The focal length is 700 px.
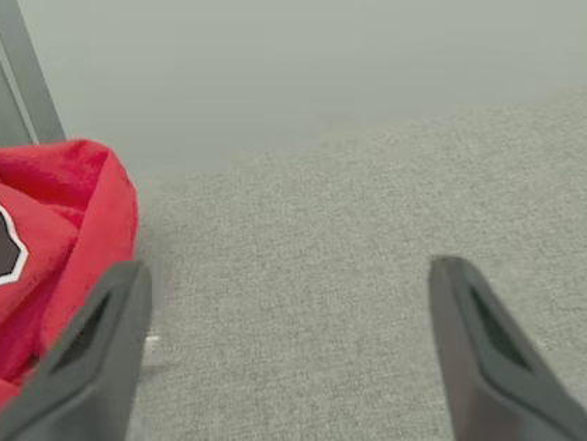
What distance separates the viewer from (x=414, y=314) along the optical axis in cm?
28.6

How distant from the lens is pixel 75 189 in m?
0.331

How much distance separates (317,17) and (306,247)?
45.2 centimetres

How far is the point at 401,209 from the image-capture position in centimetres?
35.7

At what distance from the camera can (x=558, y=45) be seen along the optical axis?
0.780 m

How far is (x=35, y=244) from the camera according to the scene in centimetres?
27.4

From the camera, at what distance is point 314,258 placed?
32.9cm

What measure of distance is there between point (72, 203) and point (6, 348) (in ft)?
0.316

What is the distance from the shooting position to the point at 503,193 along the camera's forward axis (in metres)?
0.358

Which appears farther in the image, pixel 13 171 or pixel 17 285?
pixel 13 171

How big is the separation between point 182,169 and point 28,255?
0.620ft

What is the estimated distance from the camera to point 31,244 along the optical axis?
272 millimetres

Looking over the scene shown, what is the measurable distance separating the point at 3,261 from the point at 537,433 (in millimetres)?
224

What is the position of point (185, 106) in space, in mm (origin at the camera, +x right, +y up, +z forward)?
(-119, 125, 761)

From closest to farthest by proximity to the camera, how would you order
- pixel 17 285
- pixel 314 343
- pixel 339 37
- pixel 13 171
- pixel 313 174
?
pixel 17 285
pixel 314 343
pixel 13 171
pixel 313 174
pixel 339 37

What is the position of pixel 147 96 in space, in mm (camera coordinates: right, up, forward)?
(-159, 134, 751)

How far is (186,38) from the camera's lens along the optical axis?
72.5cm

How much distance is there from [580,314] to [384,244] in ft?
0.305

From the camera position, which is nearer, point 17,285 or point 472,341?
point 472,341

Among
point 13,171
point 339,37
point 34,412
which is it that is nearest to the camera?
point 34,412

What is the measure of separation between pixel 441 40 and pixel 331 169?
15.98 inches

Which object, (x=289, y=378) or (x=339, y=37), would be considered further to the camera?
(x=339, y=37)

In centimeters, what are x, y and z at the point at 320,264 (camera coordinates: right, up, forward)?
(1.2, -2.0, 32.4)
